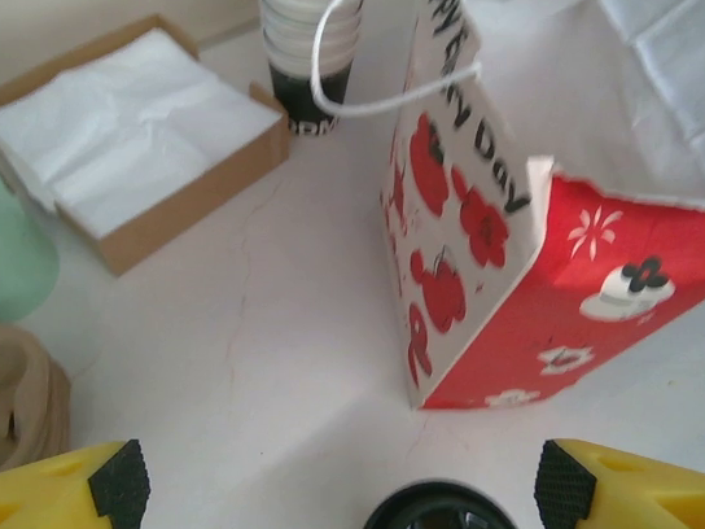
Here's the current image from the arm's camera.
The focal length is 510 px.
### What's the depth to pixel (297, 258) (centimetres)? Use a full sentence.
Seen from the camera, pixel (297, 258) lies at a depth of 45.8 cm.

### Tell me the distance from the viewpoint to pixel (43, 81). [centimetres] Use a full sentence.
In this image, the depth of pixel (43, 81) is roughly 48.5 cm.

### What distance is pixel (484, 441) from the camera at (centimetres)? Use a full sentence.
The photo places pixel (484, 441) at a depth of 38.9 cm.

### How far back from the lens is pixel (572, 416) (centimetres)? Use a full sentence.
Pixel (572, 416) lies at roughly 40.6 cm from the camera.

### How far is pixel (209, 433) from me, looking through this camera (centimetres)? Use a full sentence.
Pixel (209, 433) lies at roughly 37.2 cm from the camera.

